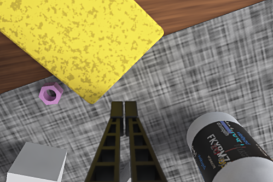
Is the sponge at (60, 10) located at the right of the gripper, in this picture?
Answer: No
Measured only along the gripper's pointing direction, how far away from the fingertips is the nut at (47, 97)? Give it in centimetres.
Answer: Approximately 3.9 centimetres
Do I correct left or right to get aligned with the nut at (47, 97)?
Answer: Left
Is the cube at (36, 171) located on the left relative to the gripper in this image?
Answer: Yes
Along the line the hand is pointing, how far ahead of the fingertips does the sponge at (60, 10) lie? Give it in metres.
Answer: Approximately 0.010 metres
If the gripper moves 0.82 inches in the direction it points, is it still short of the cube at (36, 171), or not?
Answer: No
